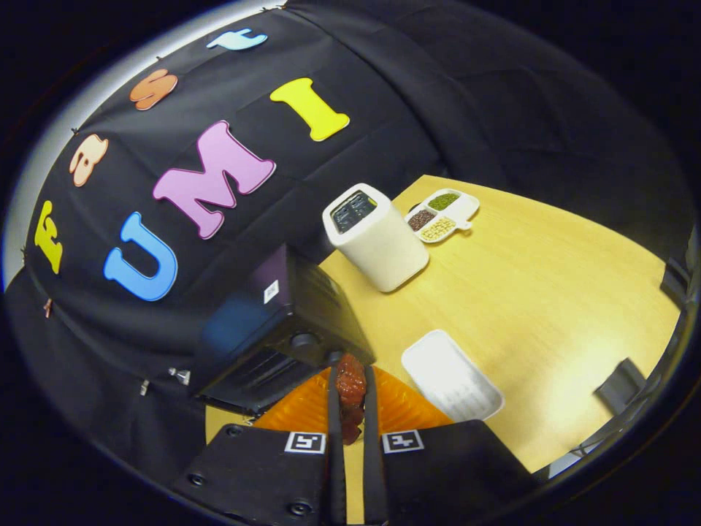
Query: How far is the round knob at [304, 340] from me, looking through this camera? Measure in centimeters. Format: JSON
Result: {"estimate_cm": 26.7}
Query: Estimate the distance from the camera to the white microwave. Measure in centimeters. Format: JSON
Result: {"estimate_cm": null}
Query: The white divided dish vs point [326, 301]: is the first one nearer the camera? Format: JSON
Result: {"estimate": false}
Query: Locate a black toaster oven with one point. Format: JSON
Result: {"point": [277, 328]}
